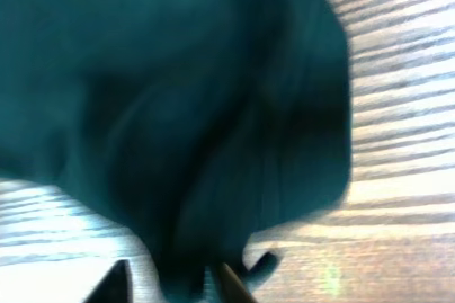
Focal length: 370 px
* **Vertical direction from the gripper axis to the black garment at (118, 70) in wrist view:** up
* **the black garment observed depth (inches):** 7.3
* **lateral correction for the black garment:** left
